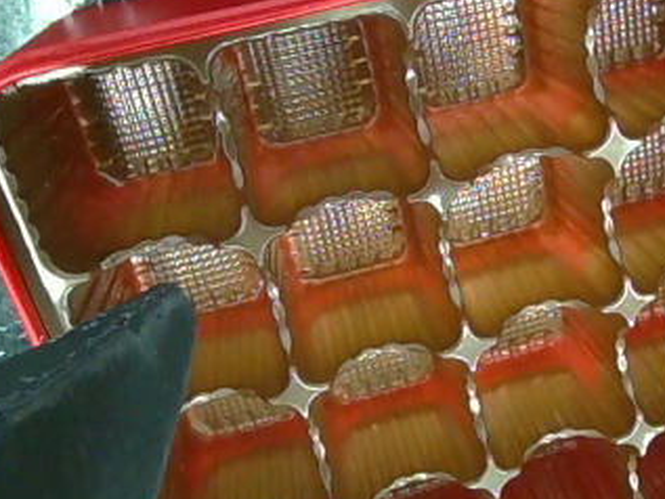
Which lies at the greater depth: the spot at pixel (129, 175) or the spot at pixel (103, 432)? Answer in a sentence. Looking at the spot at pixel (129, 175) and the spot at pixel (103, 432), the one further back is the spot at pixel (129, 175).
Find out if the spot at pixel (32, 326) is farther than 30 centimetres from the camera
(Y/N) N
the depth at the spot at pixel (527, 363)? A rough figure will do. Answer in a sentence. The spot at pixel (527, 363) sits 26 centimetres from the camera.
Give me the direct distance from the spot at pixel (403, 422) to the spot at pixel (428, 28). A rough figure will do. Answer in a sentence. The straight-line distance between the spot at pixel (403, 422) and the spot at pixel (428, 28) is 12 centimetres.
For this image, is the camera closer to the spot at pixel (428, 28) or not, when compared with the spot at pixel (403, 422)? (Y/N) Y
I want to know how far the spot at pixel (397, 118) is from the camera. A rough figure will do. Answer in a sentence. In camera coordinates, the spot at pixel (397, 118) has a depth of 21 centimetres.
